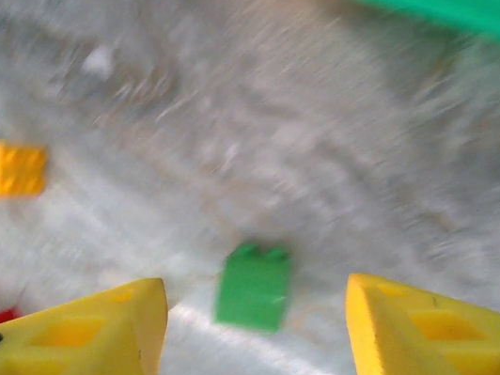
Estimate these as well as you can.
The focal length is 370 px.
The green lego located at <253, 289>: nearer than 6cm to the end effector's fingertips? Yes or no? no
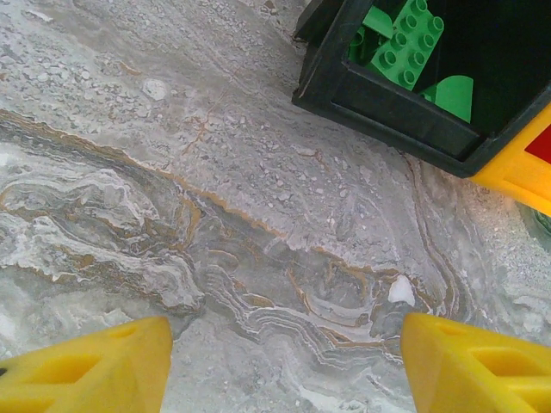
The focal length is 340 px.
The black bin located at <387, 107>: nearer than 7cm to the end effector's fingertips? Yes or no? no
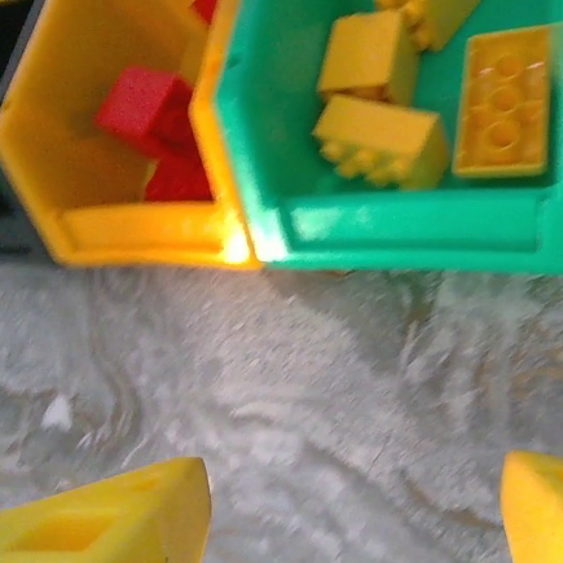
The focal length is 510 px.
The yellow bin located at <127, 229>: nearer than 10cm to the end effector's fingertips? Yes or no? no
